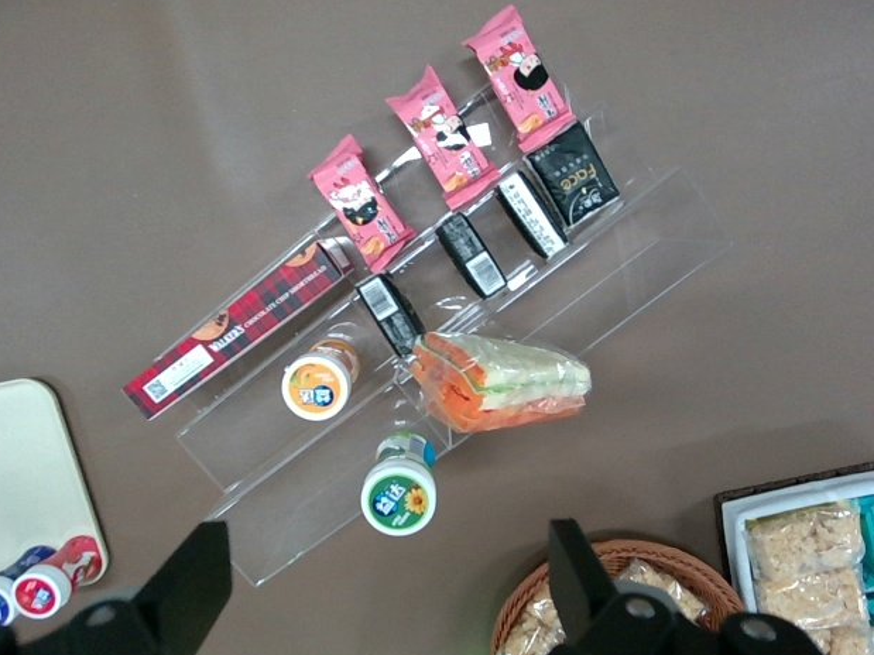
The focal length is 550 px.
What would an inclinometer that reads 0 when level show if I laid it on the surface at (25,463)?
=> About 1°
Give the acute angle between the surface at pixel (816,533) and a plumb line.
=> About 77°
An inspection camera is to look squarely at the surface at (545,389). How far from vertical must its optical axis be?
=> About 46°
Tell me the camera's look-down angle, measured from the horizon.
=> About 81°
